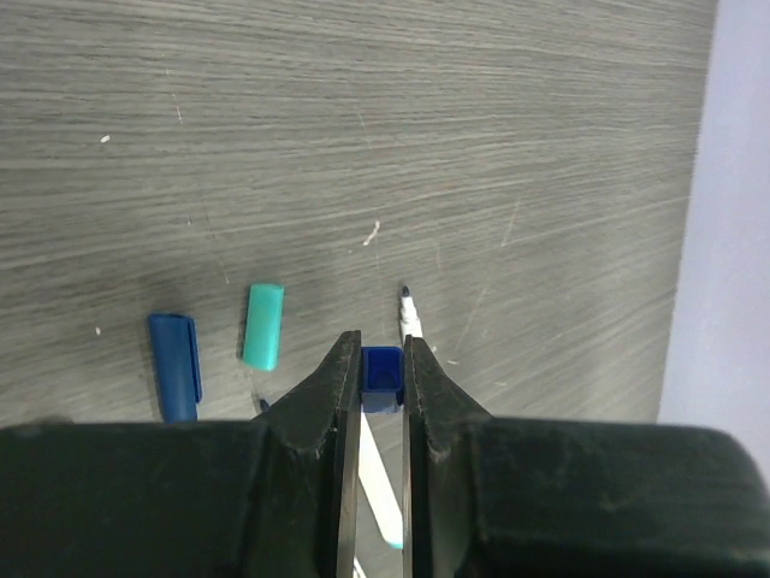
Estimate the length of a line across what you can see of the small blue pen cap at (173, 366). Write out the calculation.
Physical size ≈ 1.3 cm
Opposite edges: (155, 369), (197, 364)
Apparent size = √((197 − 155)² + (369 − 364)²) = 42 px
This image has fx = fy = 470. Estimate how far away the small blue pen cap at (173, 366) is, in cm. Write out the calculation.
Distance = focal length × physical size ÷ apparent size = 470 × 1.3 ÷ 42 = 14.5 cm
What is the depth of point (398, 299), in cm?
21.9
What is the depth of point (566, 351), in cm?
32.1
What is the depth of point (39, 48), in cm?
12.3
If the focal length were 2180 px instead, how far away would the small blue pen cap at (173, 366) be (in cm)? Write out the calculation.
Distance = focal length × physical size ÷ apparent size = 2180 × 1.3 ÷ 42 = 67.5 cm
